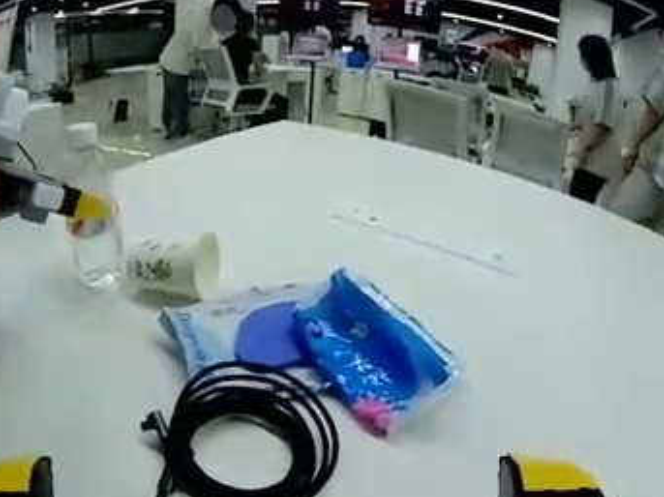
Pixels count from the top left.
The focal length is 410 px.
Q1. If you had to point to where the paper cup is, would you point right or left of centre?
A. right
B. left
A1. B

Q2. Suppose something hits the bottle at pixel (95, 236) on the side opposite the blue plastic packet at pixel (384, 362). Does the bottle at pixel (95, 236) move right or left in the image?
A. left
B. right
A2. B

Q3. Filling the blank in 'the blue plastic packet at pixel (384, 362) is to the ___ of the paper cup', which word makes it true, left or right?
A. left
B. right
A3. B

